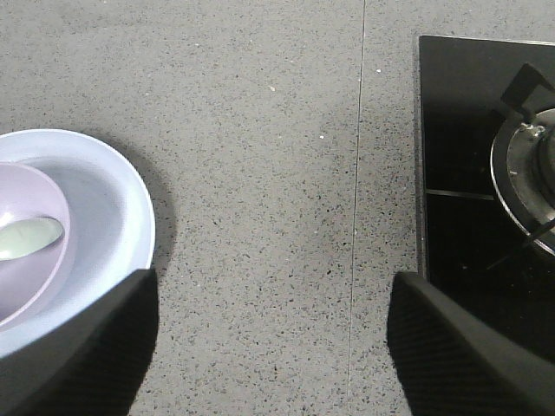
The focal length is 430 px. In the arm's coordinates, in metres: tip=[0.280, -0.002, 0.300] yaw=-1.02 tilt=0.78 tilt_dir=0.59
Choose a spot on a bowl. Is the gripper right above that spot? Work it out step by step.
Bowl: at (31, 279)
Where the gripper would land: (280, 351)
Error right in the picture: about -0.201 m
Error up in the picture: about 0.052 m
Picture right, in the arm's axes = (cos(yaw), sin(yaw)) = (cos(-1.02), sin(-1.02)) = (0.523, -0.852)
Picture up, in the arm's axes = (-sin(yaw), cos(yaw)) = (0.852, 0.523)
Move = error right * picture right + error up * picture up = -0.201 * (0.523, -0.852) + 0.052 * (0.852, 0.523) = (-0.061, 0.198) m
Goal = tip + move = (0.280, -0.002) + (-0.061, 0.198) = (0.219, 0.196) m
Distance to move = sqrt((-0.061)^2 + 0.198^2) = 0.207 m
Lined up (within 0.02 m)? 0.207 >= 0.02, so no
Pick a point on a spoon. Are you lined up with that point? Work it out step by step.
Spoon: at (23, 237)
Where the gripper would land: (280, 351)
Error right in the picture: about -0.201 m
Error up in the picture: about 0.079 m
Picture right, in the arm's axes = (cos(yaw), sin(yaw)) = (cos(-1.02), sin(-1.02)) = (0.523, -0.852)
Picture up, in the arm's axes = (-sin(yaw), cos(yaw)) = (0.852, 0.523)
Move = error right * picture right + error up * picture up = -0.201 * (0.523, -0.852) + 0.079 * (0.852, 0.523) = (-0.038, 0.213) m
Goal = tip + move = (0.280, -0.002) + (-0.038, 0.213) = (0.242, 0.211) m
Distance to move = sqrt((-0.038)^2 + 0.213^2) = 0.216 m
Lined up (within 0.02 m)? 0.216 >= 0.02, so no
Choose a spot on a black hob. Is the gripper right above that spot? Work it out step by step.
Black hob: at (466, 74)
Where the gripper would land: (280, 351)
Error right in the picture: about 0.191 m
Error up in the picture: about 0.279 m
Picture right, in the arm's axes = (cos(yaw), sin(yaw)) = (cos(-1.02), sin(-1.02)) = (0.523, -0.852)
Picture up, in the arm's axes = (-sin(yaw), cos(yaw)) = (0.852, 0.523)
Move = error right * picture right + error up * picture up = 0.191 * (0.523, -0.852) + 0.279 * (0.852, 0.523) = (0.338, -0.017) m
Goal = tip + move = (0.280, -0.002) + (0.338, -0.017) = (0.618, -0.019) m
Distance to move = sqrt(0.338^2 + (-0.017)^2) = 0.338 m
Lined up (within 0.02 m)? 0.338 >= 0.02, so no
